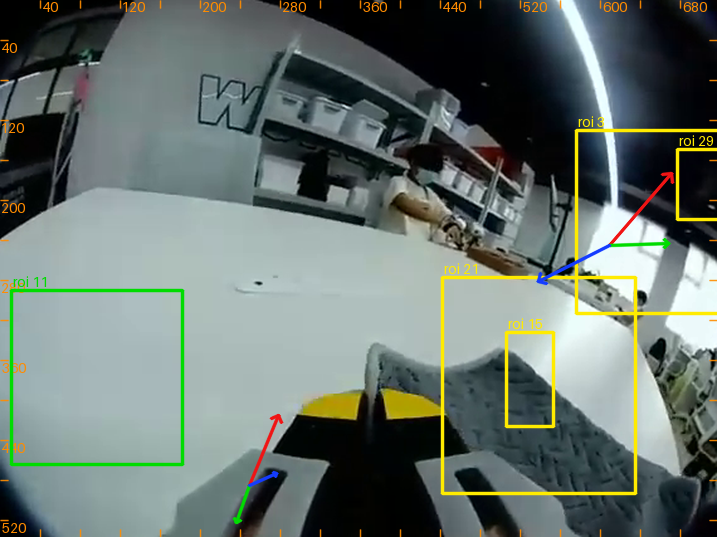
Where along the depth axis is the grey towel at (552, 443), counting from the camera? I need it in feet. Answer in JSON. {"value_ft": 0.4}
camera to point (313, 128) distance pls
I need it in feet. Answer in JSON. {"value_ft": 5.8}
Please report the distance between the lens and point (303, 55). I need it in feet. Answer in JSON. {"value_ft": 4.8}
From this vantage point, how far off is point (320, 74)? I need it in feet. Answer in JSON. {"value_ft": 5.8}
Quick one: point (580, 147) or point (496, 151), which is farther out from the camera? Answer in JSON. {"value": "point (496, 151)"}
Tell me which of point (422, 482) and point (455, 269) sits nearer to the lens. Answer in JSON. {"value": "point (422, 482)"}
